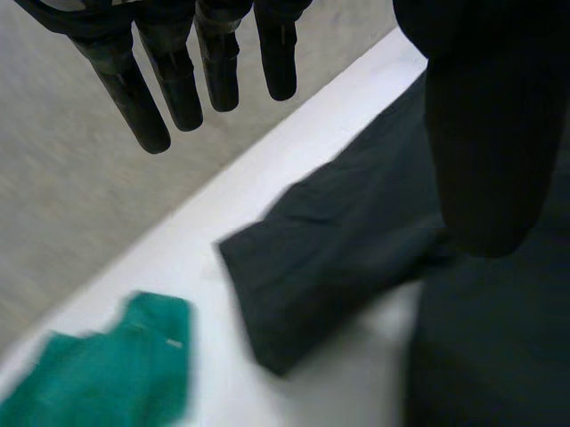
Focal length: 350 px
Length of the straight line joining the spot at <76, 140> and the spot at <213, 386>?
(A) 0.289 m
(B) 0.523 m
(B) 0.523 m
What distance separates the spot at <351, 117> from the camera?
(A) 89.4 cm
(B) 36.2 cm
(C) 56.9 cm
(C) 56.9 cm
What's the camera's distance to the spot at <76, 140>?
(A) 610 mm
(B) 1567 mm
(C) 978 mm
(A) 610 mm
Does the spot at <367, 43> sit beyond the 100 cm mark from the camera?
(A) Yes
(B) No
(B) No
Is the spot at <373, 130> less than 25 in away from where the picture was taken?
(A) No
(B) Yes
(B) Yes
